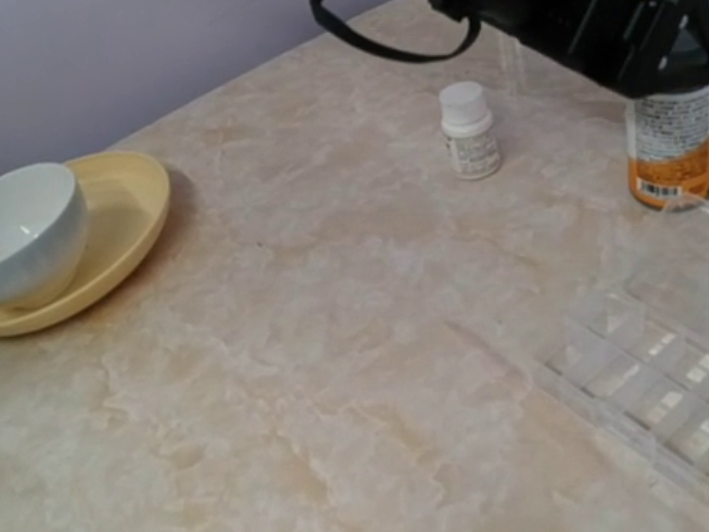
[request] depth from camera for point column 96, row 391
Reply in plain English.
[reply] Roughly 44.4 cm.
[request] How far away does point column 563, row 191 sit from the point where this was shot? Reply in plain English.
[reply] Somewhere near 47.1 cm.
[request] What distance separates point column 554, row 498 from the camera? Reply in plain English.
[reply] Approximately 31.6 cm.
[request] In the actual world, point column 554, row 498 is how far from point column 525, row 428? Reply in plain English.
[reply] Looks like 4.1 cm.
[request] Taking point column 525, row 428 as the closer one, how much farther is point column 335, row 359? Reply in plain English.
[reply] Just about 6.5 cm.
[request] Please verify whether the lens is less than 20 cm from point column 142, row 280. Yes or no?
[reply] no
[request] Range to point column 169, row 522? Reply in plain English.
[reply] 35.9 cm from the camera.
